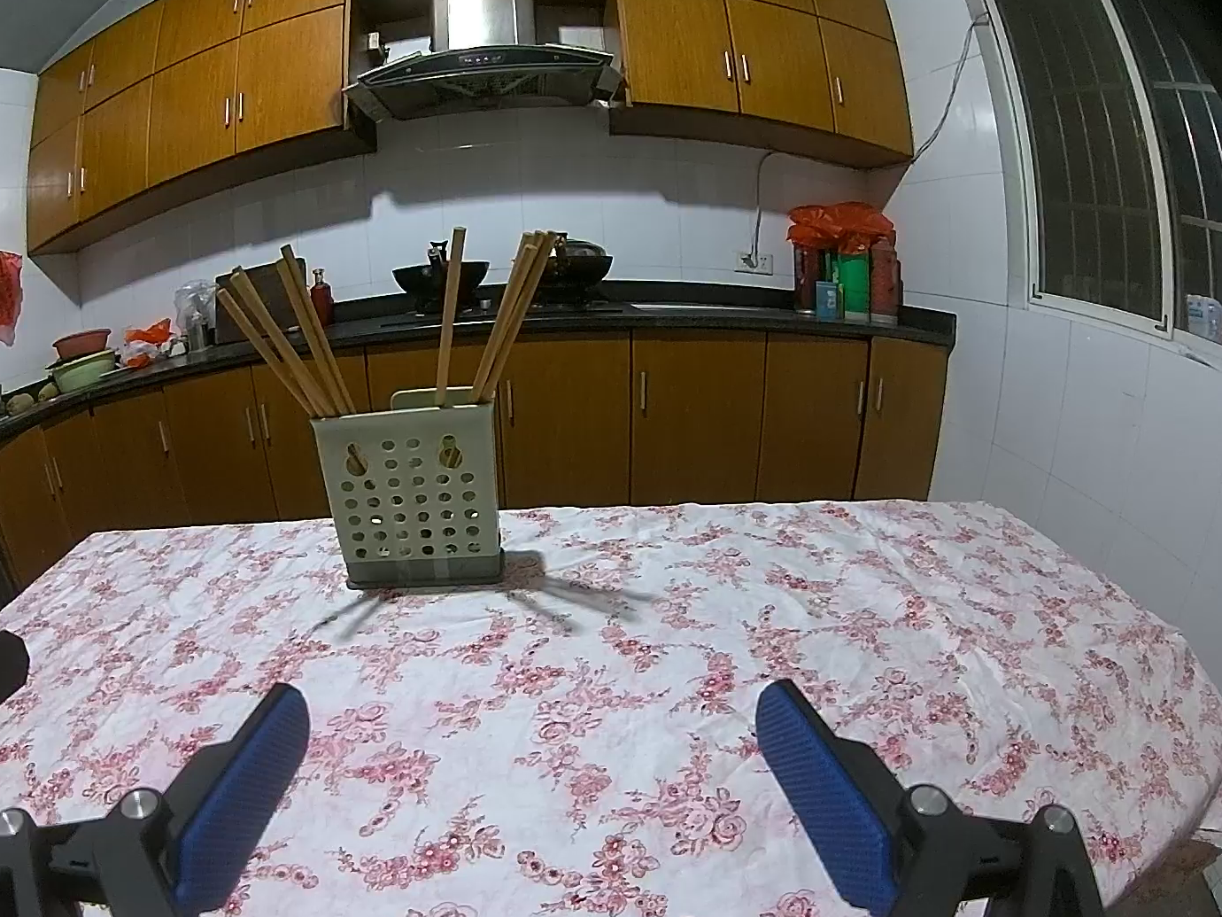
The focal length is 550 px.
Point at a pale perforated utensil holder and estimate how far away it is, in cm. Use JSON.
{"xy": [412, 474], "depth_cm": 38.3}
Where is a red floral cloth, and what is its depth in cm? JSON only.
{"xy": [535, 874], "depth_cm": 20.2}
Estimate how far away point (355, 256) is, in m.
1.799
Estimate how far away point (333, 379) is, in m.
0.346
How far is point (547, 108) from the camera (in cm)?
156.4
